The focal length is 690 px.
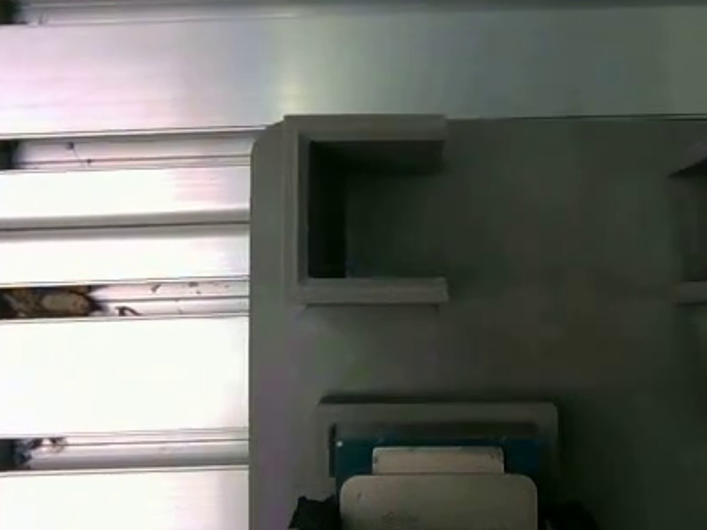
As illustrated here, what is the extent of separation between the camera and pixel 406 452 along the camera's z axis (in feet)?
0.485

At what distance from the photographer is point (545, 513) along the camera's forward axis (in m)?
0.143

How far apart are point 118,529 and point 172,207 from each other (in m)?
0.085

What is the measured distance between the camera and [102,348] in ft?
0.611

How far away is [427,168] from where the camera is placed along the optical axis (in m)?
0.169

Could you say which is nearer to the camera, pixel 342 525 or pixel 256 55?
pixel 342 525

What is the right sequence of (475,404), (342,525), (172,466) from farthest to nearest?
(172,466) > (475,404) > (342,525)

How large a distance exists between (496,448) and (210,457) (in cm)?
7.8

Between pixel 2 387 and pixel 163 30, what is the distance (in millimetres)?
104

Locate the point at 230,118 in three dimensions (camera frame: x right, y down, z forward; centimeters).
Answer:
(-3.3, -3.9, 18.7)

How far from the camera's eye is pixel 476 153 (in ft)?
0.581

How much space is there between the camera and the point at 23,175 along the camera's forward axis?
0.623 feet

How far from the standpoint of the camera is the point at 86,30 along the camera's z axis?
19.0cm

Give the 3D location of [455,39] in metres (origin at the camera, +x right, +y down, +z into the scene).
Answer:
(0.028, -0.061, 0.184)

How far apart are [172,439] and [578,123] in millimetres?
135

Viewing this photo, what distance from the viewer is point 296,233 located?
0.139 metres

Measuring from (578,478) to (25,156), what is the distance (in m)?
0.170

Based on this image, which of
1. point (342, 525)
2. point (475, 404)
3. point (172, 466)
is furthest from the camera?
point (172, 466)

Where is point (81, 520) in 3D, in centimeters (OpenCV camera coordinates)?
(-7.1, 6.7, 18.5)

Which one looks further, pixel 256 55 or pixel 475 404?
pixel 256 55

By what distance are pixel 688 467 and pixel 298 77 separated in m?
0.143

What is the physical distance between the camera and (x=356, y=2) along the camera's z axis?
0.617ft

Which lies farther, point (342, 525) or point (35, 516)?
point (35, 516)
